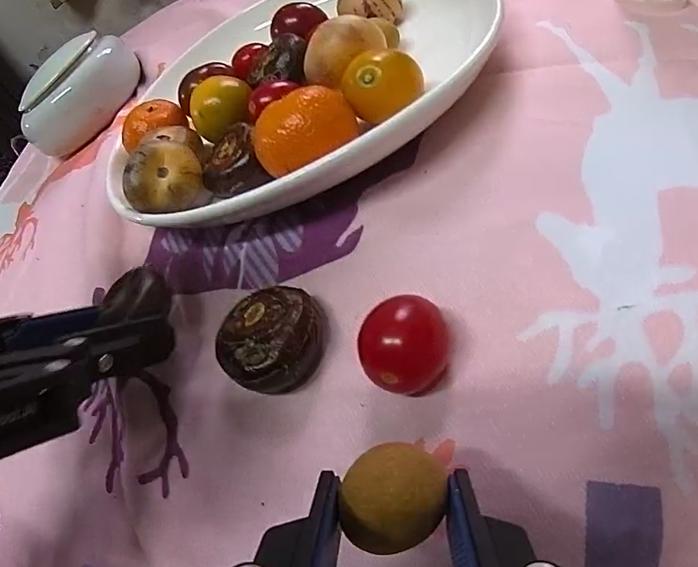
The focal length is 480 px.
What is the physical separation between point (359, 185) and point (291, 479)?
0.13 m

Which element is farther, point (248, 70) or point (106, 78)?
point (106, 78)

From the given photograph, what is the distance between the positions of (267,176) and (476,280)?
0.12 meters

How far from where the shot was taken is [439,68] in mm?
240

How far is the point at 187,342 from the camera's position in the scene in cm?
21.3

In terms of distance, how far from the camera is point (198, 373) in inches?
7.91

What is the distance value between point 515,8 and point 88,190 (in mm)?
337

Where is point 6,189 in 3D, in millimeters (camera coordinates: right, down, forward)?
(-410, -131, 465)

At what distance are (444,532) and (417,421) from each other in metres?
0.04

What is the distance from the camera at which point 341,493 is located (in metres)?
0.11

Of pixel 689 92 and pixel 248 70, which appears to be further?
pixel 248 70

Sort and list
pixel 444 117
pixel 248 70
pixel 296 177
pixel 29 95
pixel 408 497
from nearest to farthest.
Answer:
pixel 408 497, pixel 296 177, pixel 444 117, pixel 248 70, pixel 29 95

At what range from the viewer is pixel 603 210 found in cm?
16.3

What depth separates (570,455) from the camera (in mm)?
125

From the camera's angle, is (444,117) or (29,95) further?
(29,95)

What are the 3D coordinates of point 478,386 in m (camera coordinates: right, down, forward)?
(0.042, 0.033, 0.150)

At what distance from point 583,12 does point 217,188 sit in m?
0.23

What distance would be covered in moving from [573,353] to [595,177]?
0.253ft

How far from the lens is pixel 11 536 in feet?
0.68

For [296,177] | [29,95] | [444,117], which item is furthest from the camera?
[29,95]

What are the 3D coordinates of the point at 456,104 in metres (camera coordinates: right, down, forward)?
(0.051, -0.091, 0.226)

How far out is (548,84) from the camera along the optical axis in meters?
0.21

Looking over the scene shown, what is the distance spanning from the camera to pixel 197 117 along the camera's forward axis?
25.3 cm
